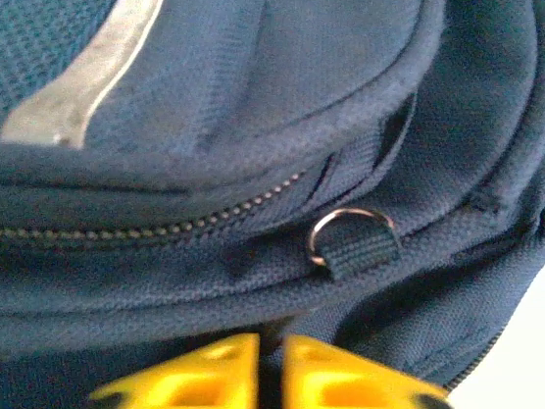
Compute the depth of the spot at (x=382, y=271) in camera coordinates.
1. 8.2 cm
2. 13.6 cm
1
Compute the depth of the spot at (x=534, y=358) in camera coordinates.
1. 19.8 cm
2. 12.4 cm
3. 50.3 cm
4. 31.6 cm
1
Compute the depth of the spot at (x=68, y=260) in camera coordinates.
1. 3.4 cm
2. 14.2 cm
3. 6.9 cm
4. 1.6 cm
3
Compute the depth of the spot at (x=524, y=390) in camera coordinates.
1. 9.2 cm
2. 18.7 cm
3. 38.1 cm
2
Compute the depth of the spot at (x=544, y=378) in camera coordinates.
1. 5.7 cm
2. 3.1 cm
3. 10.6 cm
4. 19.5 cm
4
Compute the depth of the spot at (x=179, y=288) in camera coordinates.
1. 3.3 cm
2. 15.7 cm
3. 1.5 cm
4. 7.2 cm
4
